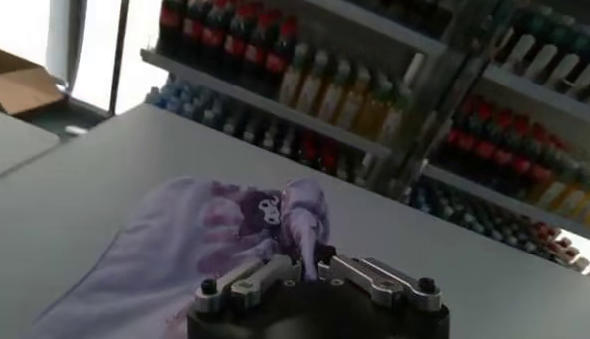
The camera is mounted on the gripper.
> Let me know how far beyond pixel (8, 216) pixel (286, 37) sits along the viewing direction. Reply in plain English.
By about 715 millimetres.
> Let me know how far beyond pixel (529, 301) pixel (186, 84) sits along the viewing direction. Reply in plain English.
By about 759 millimetres.
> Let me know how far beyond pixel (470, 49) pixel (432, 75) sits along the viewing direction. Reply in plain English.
By about 136 millimetres.
